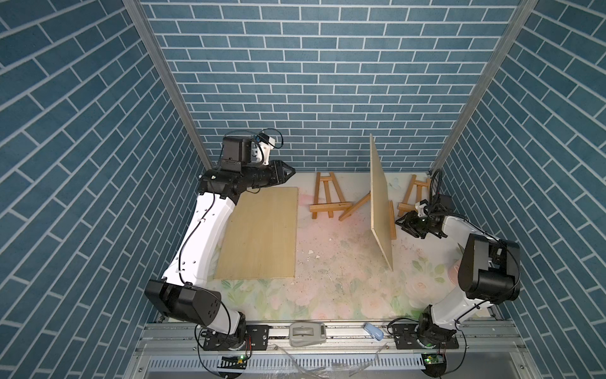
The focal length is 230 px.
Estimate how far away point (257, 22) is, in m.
0.752
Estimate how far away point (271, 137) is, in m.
0.662
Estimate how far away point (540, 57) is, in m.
0.686
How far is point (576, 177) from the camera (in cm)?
59.1
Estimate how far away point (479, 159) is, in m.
0.934
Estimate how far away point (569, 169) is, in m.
0.603
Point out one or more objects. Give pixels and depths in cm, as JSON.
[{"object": "grey remote on rail", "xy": [301, 334], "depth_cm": 71.9}, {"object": "aluminium front rail", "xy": [169, 350], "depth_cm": 74.5}, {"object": "blue white object on rail", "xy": [377, 333], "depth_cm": 74.4}]
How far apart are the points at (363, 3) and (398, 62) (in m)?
0.229
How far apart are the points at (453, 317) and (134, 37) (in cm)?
124.9
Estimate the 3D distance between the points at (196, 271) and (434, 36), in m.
0.982
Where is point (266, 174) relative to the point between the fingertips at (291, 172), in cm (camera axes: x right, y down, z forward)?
-5.6, 1.4, -10.2
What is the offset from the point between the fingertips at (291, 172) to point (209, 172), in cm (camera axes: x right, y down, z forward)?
-15.4, 1.7, -21.6
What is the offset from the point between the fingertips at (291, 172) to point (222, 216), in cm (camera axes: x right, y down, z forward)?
-11.7, 11.0, -24.2
